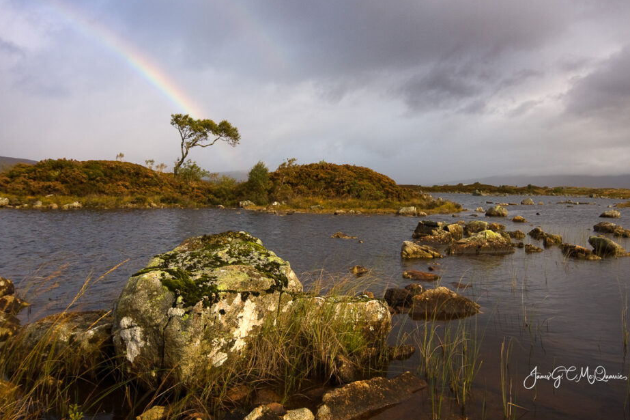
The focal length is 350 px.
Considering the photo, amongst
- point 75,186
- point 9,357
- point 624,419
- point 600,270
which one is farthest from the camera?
point 75,186

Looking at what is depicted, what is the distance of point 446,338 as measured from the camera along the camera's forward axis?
6.45 metres

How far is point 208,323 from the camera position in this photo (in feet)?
16.0

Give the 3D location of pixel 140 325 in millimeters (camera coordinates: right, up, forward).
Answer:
(-2398, -1584, 4905)

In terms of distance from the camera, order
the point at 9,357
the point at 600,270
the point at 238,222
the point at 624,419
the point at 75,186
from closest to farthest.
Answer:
the point at 624,419
the point at 9,357
the point at 600,270
the point at 238,222
the point at 75,186

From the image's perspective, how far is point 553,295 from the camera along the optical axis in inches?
379

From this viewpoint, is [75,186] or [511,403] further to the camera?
[75,186]

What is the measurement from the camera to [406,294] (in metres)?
8.84

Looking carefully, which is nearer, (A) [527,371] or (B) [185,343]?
(B) [185,343]

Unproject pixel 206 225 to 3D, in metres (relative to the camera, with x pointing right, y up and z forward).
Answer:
(-7.58, -1.05, 24.74)

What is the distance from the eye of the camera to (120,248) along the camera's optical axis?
15.3m

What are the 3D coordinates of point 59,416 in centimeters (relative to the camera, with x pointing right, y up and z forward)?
(-311, -251, 439)

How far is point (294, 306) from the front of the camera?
6.05 metres

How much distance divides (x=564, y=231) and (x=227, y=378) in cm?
2604

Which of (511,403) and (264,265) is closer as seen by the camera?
(511,403)

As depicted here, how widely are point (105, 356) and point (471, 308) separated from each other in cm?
747

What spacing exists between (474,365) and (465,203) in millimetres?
54467

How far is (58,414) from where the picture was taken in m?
4.41

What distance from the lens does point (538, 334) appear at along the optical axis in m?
6.98

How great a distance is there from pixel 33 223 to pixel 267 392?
24.1 m

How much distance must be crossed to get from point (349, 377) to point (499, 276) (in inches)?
343

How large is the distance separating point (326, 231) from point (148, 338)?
18010mm

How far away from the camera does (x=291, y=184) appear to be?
4781 centimetres
